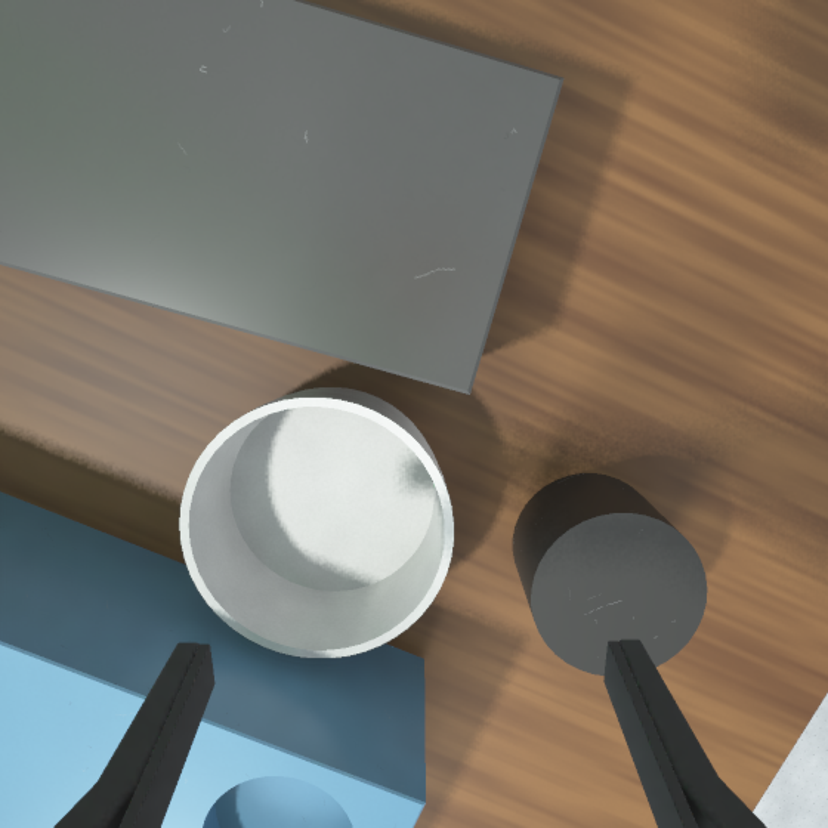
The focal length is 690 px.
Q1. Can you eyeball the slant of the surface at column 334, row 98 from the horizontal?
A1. 0°

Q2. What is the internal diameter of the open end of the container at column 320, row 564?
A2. 6.4 centimetres

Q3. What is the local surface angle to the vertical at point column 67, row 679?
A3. 89°

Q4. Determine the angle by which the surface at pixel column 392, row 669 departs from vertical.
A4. 0°

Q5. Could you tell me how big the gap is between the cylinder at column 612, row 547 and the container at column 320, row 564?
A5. 2.1 centimetres

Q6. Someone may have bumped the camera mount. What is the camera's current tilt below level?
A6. 79°

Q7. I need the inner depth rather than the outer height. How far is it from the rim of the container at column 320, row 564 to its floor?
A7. 3.0 centimetres

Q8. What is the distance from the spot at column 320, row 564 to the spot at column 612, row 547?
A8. 8.5 centimetres

